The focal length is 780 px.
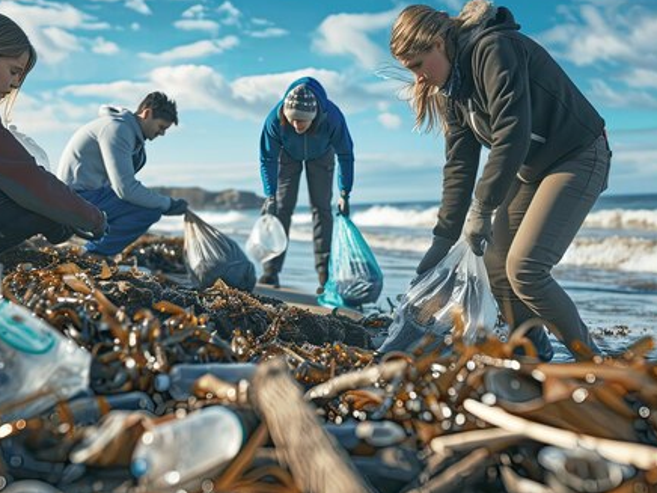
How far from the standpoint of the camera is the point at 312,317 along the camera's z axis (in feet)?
12.6

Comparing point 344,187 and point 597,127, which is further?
point 344,187

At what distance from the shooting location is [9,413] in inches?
71.5

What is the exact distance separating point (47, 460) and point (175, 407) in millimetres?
386

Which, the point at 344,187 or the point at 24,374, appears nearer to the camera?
the point at 24,374

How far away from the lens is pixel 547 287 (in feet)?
11.4

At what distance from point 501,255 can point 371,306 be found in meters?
2.30

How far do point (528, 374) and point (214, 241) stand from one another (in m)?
3.59

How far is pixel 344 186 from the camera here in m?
6.55

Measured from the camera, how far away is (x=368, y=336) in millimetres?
4103

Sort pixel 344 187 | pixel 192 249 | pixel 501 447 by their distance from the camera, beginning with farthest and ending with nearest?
pixel 344 187
pixel 192 249
pixel 501 447

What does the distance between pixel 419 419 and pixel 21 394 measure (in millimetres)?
974

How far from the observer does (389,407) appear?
6.69 feet

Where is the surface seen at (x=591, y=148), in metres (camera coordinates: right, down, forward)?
(1.18, -0.44, 3.53)

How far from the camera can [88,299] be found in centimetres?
249

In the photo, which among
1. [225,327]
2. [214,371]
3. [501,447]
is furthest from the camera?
[225,327]

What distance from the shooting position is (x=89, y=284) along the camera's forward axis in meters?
2.79

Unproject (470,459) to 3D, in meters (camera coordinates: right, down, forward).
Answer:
(0.30, 0.45, 1.66)

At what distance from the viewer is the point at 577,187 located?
3.48 metres

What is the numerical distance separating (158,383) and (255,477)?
581mm

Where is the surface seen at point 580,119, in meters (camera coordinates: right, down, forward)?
(1.12, -0.56, 3.49)

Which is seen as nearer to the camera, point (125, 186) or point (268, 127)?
point (125, 186)

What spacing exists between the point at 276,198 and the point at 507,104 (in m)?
3.95
